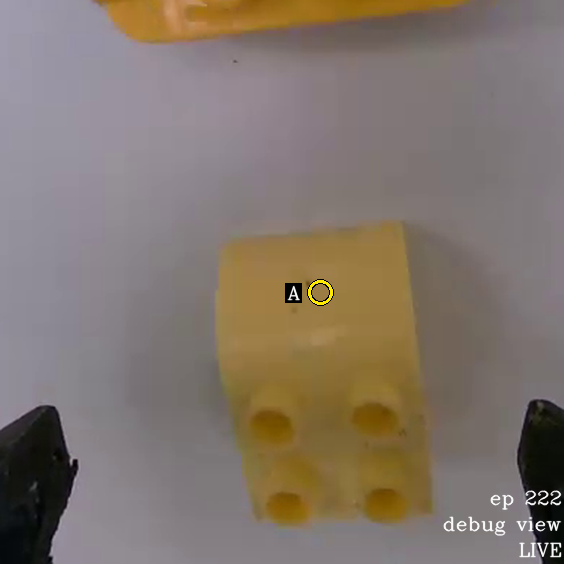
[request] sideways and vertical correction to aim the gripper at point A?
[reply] Translate 4 mm to the right and 28 mm up.
